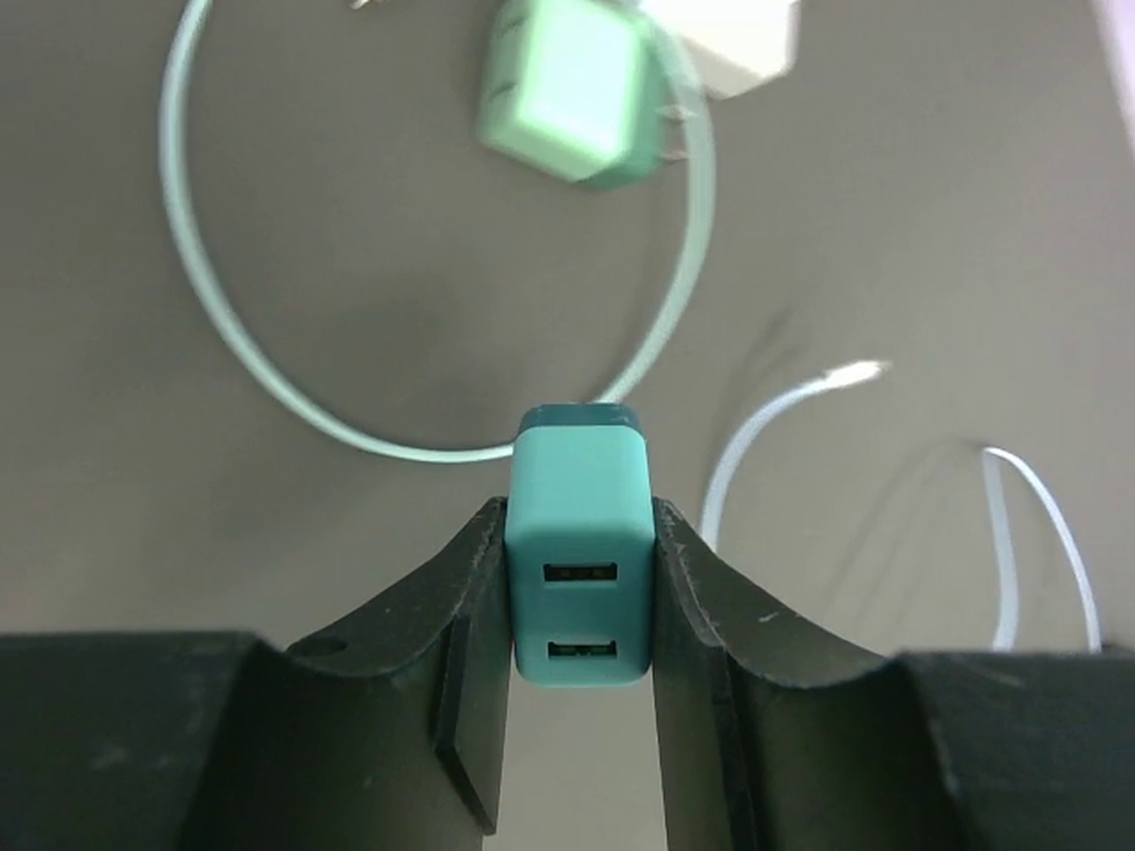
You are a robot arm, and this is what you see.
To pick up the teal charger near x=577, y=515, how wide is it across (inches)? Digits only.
1.0
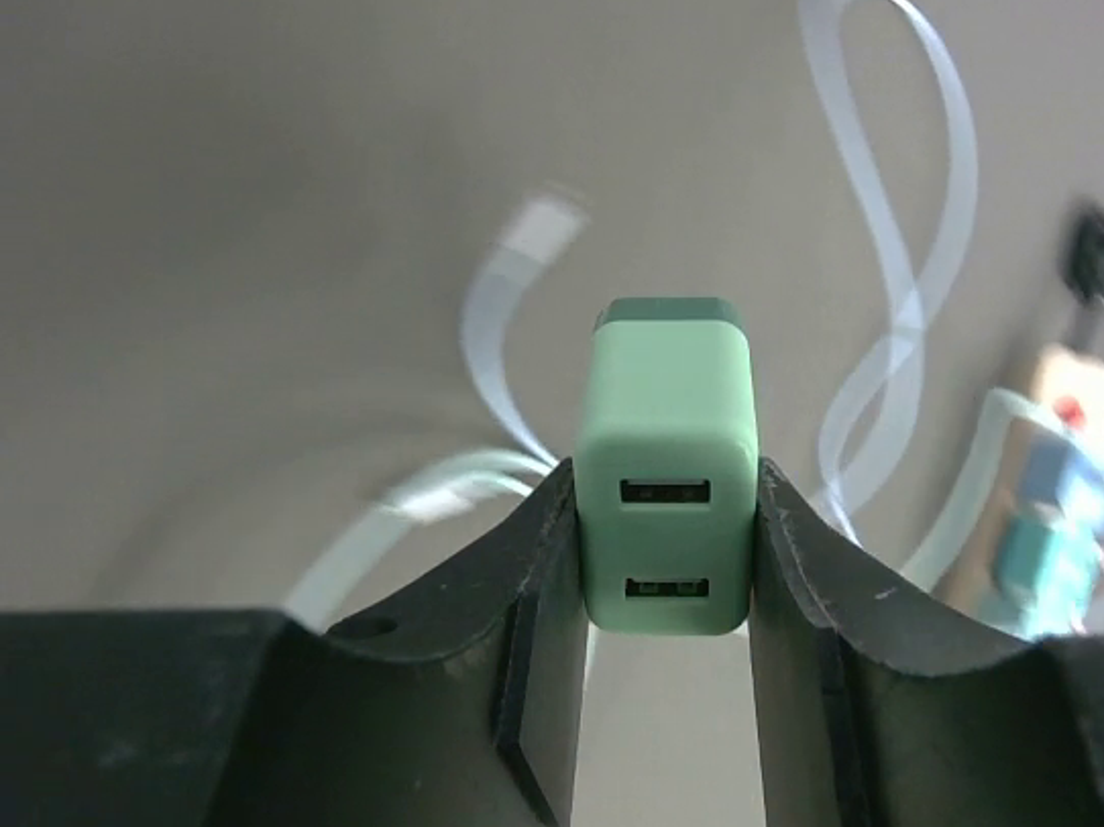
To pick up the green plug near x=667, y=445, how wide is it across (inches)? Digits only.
1.0
